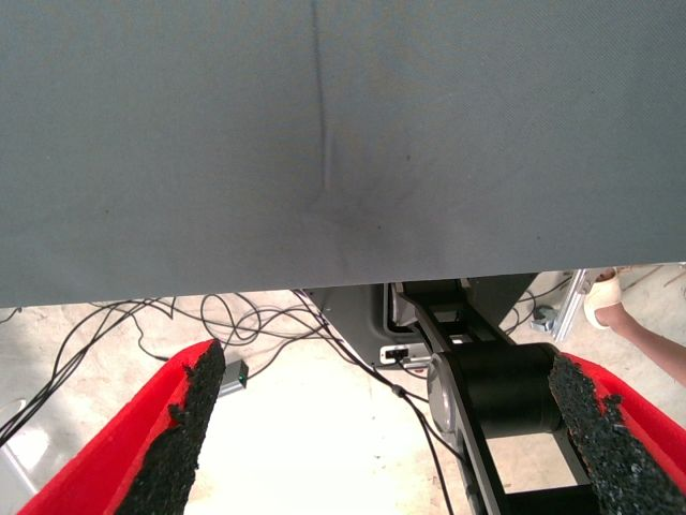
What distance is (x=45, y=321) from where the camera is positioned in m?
1.206

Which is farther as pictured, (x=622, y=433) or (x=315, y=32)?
(x=315, y=32)

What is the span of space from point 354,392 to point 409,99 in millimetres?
1323

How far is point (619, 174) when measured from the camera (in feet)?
0.820

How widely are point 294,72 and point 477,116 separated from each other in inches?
3.92

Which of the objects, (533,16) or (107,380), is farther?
(107,380)

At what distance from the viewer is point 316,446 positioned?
1.555 m

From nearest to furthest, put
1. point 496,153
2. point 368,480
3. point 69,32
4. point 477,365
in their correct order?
point 69,32 → point 496,153 → point 477,365 → point 368,480

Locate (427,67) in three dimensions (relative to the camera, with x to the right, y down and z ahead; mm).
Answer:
(39, -98, 210)

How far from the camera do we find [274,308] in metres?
1.237

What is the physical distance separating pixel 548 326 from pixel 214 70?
1270 mm

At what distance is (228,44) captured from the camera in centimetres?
19.5

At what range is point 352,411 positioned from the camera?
147.4cm

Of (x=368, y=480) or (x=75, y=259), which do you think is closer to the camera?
(x=75, y=259)

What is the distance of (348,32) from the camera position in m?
0.198

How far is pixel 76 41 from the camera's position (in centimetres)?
18.9

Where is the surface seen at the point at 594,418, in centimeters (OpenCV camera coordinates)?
(4.8, 3.1, 8.1)

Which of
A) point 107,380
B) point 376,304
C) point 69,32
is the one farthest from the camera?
point 107,380

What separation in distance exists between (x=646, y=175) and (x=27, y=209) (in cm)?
35.9

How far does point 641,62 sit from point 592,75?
0.087 feet

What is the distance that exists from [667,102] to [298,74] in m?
0.205

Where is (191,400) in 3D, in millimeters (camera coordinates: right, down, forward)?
(-30, 26, 79)

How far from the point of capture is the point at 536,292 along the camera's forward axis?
1.227 m
